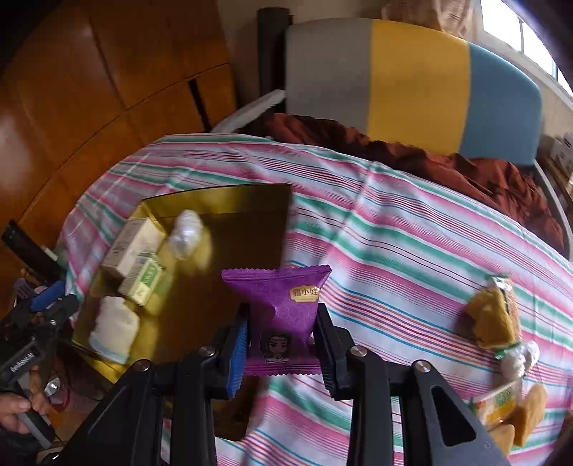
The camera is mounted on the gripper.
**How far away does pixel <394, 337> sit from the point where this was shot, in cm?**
Its depth is about 18.9 centimeters.

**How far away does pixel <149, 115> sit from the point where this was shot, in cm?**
It's 73.9 centimeters away.

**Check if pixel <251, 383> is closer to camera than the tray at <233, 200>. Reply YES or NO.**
YES

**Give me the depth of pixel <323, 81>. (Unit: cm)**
The depth is 68.2 centimeters.

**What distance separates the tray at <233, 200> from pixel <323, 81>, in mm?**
That's roughly 752 millimeters.

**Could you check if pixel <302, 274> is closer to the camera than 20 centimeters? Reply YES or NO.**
YES

